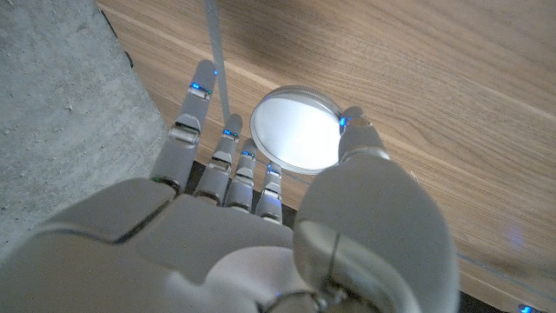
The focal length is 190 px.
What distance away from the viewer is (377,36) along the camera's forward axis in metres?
0.206

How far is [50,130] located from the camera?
0.320 metres

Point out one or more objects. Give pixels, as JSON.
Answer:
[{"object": "jar lid", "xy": [297, 129]}]

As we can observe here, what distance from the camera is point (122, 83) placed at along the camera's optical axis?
1.330 feet

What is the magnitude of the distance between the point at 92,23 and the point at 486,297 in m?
1.373

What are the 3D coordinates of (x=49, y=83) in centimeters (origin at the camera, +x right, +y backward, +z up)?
(-34.9, -29.9, 11.1)

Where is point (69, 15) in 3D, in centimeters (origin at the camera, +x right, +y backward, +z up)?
(-31.6, -29.8, 20.8)

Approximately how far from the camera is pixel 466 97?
0.220 meters

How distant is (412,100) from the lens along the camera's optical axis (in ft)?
0.815

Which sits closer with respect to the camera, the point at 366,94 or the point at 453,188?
the point at 366,94

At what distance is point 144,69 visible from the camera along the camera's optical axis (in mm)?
444

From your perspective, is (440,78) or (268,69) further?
(268,69)

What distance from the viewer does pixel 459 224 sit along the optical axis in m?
0.446

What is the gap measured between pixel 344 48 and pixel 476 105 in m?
0.164

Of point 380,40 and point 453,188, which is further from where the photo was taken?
point 453,188

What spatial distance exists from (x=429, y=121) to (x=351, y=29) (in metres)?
0.161

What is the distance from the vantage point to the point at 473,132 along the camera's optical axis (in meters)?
0.251

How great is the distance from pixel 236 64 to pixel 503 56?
0.315 metres
